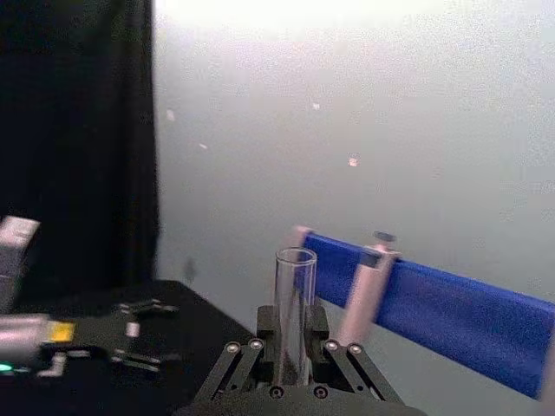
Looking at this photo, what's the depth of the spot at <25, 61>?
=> 79.6cm
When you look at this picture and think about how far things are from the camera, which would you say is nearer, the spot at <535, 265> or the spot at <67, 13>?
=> The spot at <535, 265>
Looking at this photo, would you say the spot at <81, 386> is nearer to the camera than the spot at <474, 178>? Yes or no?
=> No
